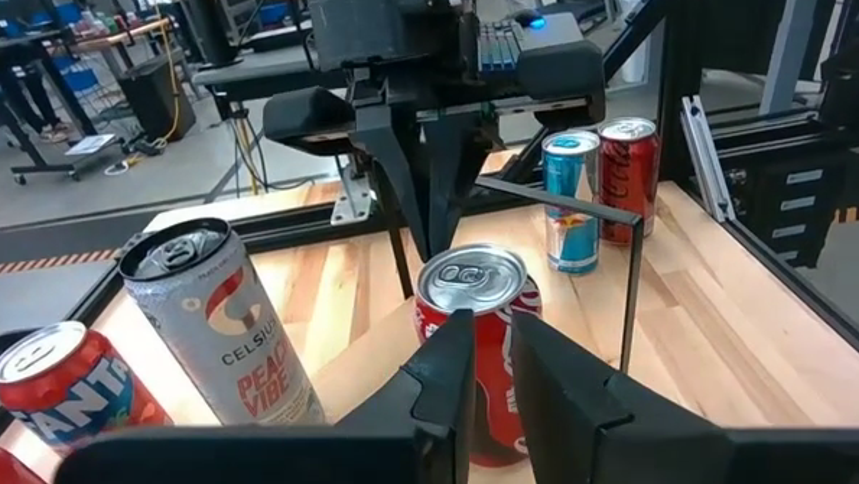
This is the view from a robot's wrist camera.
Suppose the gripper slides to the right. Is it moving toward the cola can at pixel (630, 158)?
Yes.

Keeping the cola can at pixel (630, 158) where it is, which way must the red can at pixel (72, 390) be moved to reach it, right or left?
right

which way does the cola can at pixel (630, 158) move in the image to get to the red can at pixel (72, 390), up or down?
down

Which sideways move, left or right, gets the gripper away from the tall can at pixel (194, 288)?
right

